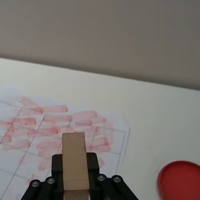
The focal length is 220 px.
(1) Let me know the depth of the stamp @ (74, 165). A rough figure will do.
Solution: Its depth is about 6 in.
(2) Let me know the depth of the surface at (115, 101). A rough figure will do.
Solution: Its depth is about 14 in.
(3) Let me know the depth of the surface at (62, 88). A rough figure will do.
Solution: Its depth is about 14 in.
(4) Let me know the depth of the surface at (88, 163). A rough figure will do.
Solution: Its depth is about 6 in.
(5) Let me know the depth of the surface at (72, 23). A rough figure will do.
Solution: Its depth is about 13 in.
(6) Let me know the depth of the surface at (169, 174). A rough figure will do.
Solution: Its depth is about 11 in.
